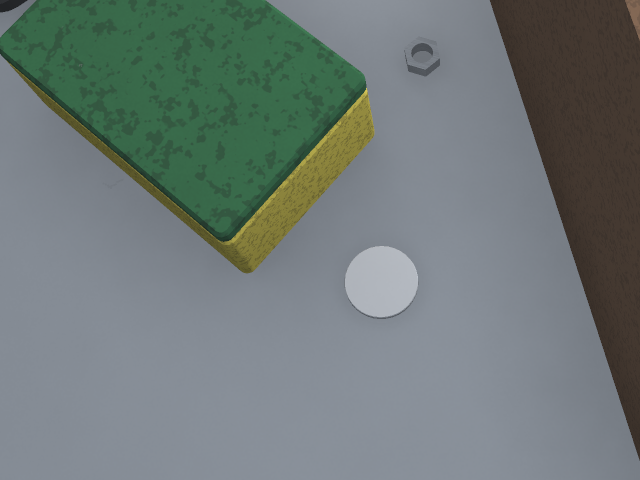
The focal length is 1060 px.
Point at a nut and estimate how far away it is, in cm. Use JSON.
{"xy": [418, 47], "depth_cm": 31.7}
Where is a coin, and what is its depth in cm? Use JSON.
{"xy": [381, 282], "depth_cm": 29.8}
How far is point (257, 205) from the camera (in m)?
0.27
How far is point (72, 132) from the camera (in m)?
0.33
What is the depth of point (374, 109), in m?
0.32
